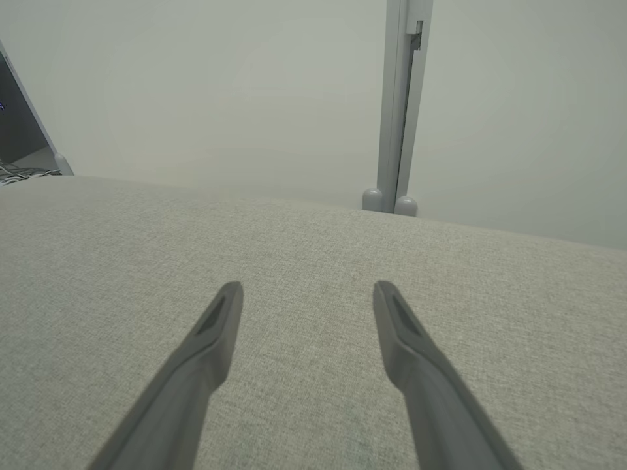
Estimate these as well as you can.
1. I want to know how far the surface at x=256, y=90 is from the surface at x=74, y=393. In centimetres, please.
I get 58.7 centimetres.
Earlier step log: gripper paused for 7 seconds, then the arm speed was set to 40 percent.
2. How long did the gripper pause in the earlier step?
7 seconds
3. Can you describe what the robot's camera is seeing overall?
Two grey gripper fingers reach over a bare, speckled greyish surface. Behind it are pale, plain panels with grey vertical posts where they meet. At the far left there is a dark area with what looks like some tangled cables.
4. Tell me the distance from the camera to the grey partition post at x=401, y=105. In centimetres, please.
Depth: 54.8 centimetres.
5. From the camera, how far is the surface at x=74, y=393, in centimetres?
It's about 16.1 centimetres away.
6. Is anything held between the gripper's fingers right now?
No, the two fingers are apart with nothing between them.
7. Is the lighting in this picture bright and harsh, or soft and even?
The lighting is soft and fairly even, with no harsh shadows.
